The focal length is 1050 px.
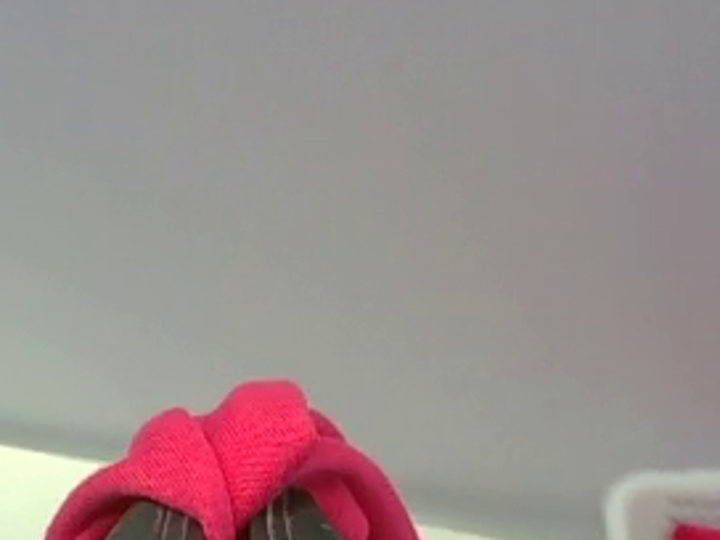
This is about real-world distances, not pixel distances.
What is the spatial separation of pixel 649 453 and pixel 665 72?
11.89 inches

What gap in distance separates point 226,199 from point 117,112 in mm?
87

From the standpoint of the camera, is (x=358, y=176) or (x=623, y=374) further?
(x=623, y=374)

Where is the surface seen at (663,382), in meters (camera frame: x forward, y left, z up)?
(0.714, -0.198, -0.076)

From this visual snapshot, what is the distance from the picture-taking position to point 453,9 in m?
0.564

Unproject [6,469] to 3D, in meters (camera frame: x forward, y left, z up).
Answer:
(0.831, 0.294, -0.166)

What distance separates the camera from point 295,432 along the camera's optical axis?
132mm

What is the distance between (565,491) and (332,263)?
268mm

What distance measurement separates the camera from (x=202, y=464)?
123 millimetres

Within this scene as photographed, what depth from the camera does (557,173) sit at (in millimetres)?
621

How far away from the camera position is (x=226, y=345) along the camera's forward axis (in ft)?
2.462

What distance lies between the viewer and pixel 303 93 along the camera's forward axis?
1.994ft

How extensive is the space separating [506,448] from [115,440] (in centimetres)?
31.7

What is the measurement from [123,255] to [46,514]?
0.787 feet

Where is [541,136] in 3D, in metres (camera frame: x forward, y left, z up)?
(0.607, -0.099, 0.073)

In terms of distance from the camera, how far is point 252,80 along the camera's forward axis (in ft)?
1.990

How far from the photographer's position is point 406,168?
2.071ft

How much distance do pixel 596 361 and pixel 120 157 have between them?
0.339 metres

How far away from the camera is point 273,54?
59.3 centimetres
